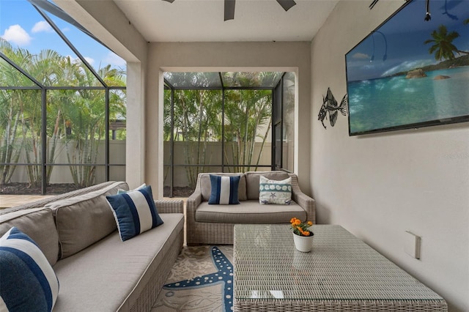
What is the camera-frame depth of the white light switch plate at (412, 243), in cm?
133.4
